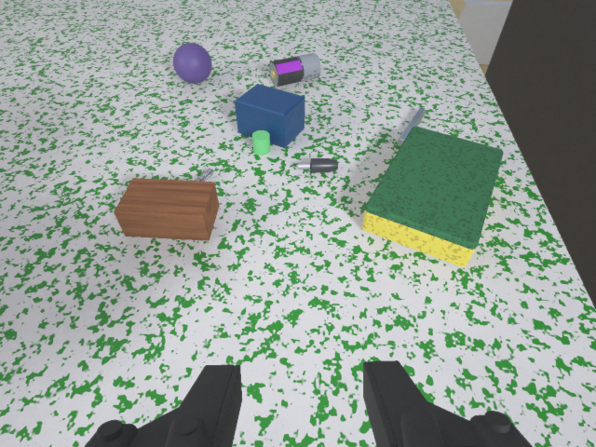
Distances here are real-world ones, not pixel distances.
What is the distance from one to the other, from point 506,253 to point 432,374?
10.7cm

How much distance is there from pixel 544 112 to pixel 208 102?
88.4 cm

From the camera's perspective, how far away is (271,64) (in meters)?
0.403

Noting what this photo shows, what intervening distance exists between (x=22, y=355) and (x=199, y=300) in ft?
0.311

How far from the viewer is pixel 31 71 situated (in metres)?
0.434

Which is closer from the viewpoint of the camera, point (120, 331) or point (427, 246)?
point (120, 331)

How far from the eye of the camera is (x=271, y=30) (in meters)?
0.525

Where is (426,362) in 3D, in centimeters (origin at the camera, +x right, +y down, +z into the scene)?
(6.8, 7.4, 20.5)

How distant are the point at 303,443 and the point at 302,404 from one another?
0.017 metres

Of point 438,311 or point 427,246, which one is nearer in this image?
point 438,311

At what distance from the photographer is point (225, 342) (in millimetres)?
212

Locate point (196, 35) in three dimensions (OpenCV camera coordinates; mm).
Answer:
(-134, -248, 509)

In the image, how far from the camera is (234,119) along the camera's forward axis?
0.369 meters

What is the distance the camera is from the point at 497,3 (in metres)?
1.796

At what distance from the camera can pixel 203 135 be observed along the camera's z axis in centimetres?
35.0

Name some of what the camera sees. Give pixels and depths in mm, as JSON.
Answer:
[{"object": "battery", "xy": [294, 69], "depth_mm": 401}, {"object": "block", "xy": [168, 209], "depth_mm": 249}, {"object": "sponge", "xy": [435, 195], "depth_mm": 260}, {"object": "cap", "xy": [261, 142], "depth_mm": 320}, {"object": "plug", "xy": [319, 165], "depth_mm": 306}, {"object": "ball", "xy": [192, 62], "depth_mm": 388}]

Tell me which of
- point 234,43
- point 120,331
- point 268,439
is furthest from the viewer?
point 234,43

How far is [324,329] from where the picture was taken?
0.218 m
